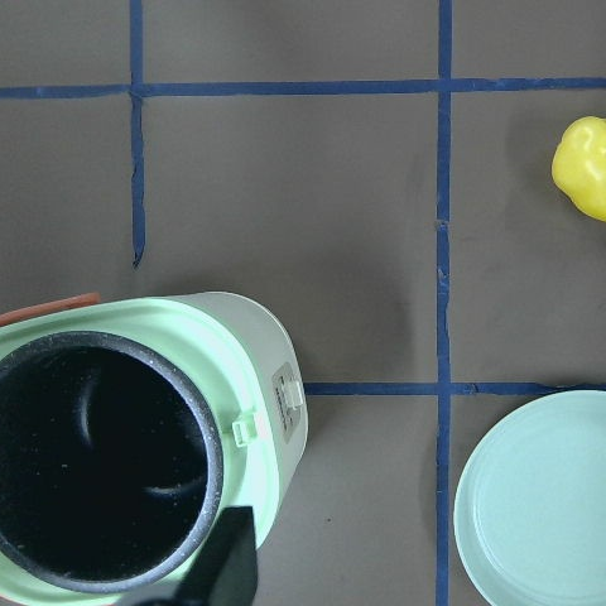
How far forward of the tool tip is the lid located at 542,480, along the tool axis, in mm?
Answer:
301 mm
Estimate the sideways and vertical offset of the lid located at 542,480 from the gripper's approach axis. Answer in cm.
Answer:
Right: 11.2 cm; down: 11.9 cm
